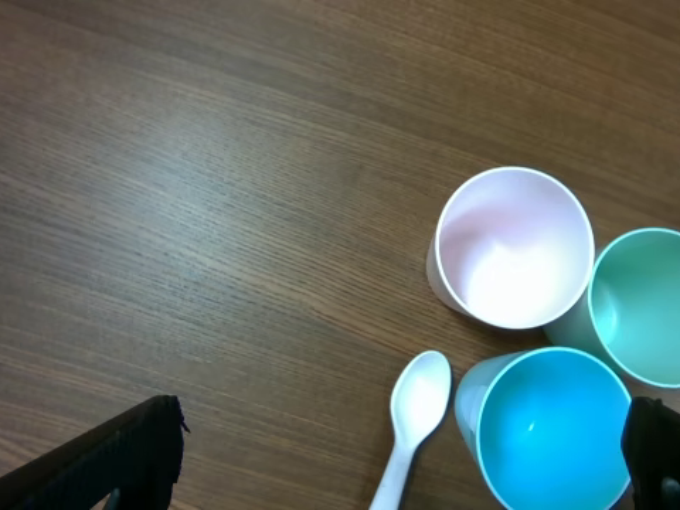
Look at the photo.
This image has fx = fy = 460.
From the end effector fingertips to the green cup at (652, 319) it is 222 millimetres.
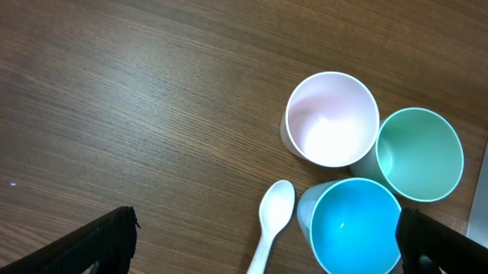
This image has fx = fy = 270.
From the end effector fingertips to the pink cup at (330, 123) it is 208 millimetres.
